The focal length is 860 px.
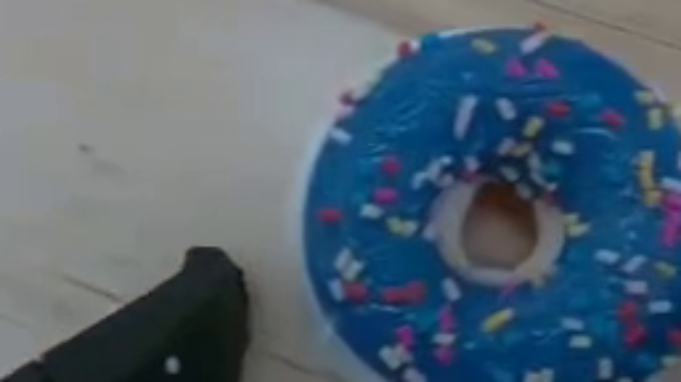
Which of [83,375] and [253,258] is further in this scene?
[253,258]

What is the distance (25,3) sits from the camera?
111mm

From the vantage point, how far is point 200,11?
0.11 meters

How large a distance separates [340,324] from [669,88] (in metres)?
0.05

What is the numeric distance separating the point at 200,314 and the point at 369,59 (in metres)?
0.04

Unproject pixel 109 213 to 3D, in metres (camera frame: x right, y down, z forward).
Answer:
(-0.027, 0.003, 0.106)

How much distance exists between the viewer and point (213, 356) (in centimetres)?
9.3

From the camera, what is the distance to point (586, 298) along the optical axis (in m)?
0.09

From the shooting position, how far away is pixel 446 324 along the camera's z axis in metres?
0.09

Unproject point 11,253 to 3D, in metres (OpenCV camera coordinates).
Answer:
(-0.039, 0.007, 0.106)

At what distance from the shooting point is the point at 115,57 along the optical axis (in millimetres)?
109

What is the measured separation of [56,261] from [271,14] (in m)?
0.04

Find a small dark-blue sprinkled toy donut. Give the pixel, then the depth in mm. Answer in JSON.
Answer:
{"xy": [504, 229], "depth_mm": 93}

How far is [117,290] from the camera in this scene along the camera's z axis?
0.10m

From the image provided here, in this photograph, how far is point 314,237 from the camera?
0.09m

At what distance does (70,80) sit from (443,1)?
4.8 centimetres

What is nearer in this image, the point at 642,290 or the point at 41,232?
the point at 642,290
